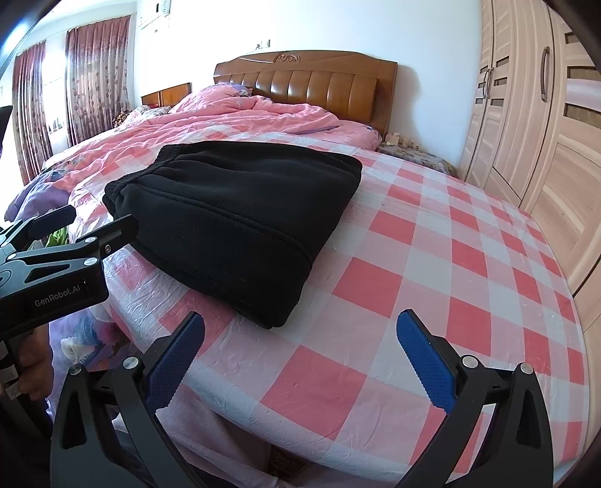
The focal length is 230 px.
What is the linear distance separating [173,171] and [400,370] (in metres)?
0.327

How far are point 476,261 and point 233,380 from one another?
0.310 meters

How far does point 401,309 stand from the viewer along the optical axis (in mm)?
188

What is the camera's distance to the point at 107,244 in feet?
0.357

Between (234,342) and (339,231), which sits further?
(339,231)

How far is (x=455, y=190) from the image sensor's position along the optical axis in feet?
1.399

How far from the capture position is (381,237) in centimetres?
26.9

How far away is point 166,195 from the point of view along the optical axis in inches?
8.31

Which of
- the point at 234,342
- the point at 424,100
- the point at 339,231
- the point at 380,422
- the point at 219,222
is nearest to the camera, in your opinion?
the point at 380,422

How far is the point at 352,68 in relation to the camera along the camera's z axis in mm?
1303

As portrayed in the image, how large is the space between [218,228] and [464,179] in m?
1.539

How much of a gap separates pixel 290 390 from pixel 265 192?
18.6 cm

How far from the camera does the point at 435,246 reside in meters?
0.264

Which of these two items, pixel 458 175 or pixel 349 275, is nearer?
pixel 349 275

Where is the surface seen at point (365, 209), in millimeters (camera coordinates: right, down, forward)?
(91, -55, 317)

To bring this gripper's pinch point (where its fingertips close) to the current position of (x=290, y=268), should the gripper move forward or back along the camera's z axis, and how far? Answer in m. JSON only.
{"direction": "forward", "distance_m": 0.050}

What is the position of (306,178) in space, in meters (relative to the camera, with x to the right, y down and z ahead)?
(0.006, -0.083, 0.267)

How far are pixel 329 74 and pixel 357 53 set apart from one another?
295 millimetres

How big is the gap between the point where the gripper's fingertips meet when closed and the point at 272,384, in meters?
0.059

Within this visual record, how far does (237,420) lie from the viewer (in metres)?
0.121

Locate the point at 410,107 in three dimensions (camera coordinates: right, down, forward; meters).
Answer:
(0.819, -1.056, 1.368)

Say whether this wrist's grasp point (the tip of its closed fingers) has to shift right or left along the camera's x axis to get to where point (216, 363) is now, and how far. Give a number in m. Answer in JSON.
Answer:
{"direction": "left", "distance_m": 0.062}

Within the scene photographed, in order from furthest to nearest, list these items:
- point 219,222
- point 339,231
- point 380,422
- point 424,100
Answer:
point 424,100 → point 339,231 → point 219,222 → point 380,422

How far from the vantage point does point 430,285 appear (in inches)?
8.35

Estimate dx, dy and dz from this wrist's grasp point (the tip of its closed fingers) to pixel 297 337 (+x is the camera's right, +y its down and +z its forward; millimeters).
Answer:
(-4, 31, 37)

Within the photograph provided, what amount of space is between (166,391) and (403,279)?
219 mm

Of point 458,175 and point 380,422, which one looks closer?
point 380,422
